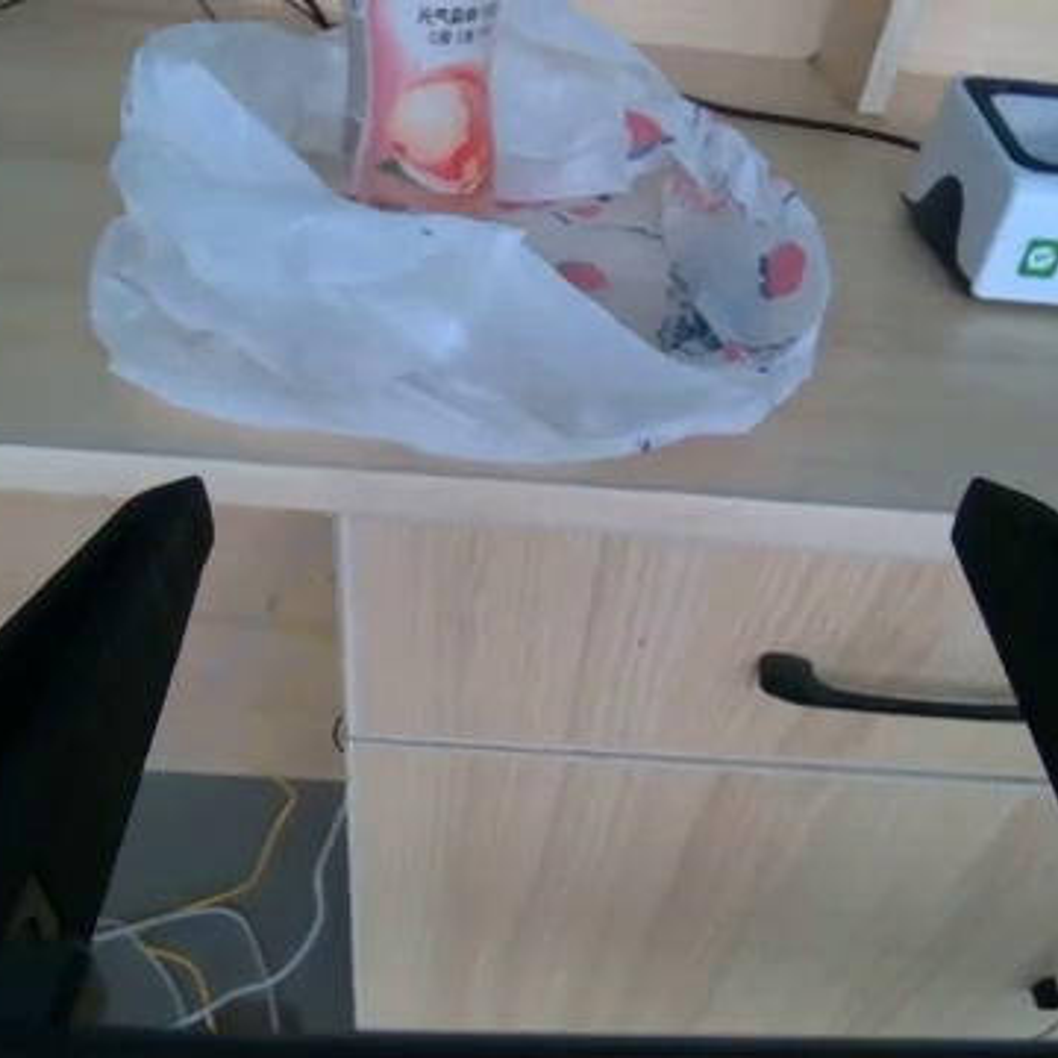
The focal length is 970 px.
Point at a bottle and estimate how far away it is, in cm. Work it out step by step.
Pixel: (418, 130)
Endpoints: (351, 107), (492, 107)
Size in pixels = 492 − 351 = 141 px
Real size ≈ 5.4 cm
Distance from the camera = focal length × real size ÷ size in pixels = 970 × 5.4 ÷ 141 = 37.1 cm
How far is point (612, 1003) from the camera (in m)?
0.586
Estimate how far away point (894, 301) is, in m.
0.431
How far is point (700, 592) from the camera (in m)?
0.331
